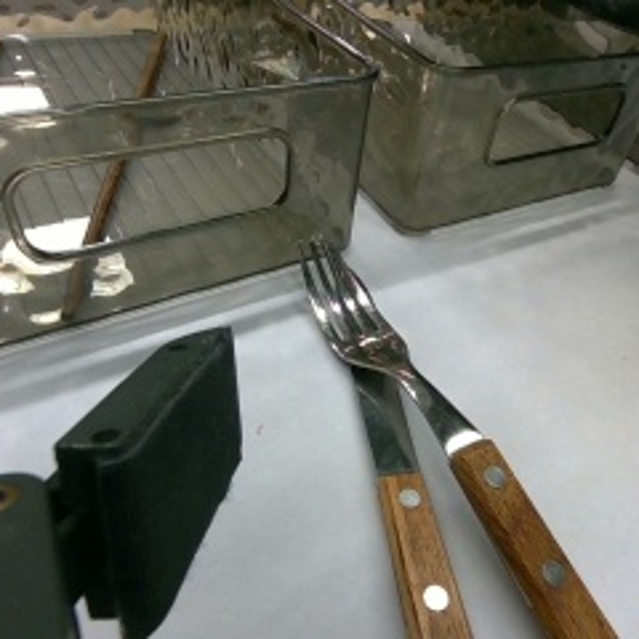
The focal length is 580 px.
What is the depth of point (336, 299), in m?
0.221
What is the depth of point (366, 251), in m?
0.250
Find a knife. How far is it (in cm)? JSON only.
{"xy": [419, 557], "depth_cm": 14.6}
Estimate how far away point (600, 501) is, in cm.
17.9
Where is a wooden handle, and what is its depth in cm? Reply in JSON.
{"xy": [568, 613], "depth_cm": 13.6}
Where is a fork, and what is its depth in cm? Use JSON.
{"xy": [366, 339], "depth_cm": 20.7}
